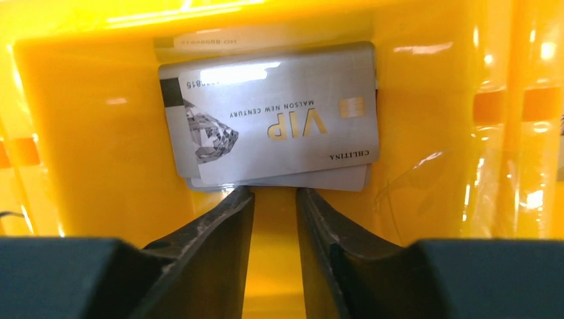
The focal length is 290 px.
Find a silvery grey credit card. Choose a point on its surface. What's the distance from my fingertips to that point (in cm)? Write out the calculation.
Where the fingertips would meet: at (274, 193), depth ~ 14.9 cm
Silvery grey credit card: at (281, 109), depth ~ 13.2 cm
Forward = object depth - fingertip depth = 13.2 - 14.9 = -1.7 cm
Right of the fingertips ~ 0.3 cm
Down from the fingertips ~ -4.1 cm
Total distance = sqrt(forward**2 + right**2 + down**2) = sqrt((-1.7)**2 + 0.3**2 + (-4.1)**2) = 4.4 cm
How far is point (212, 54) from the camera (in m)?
0.123
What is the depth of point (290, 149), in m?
0.137
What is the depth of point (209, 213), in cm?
10.3
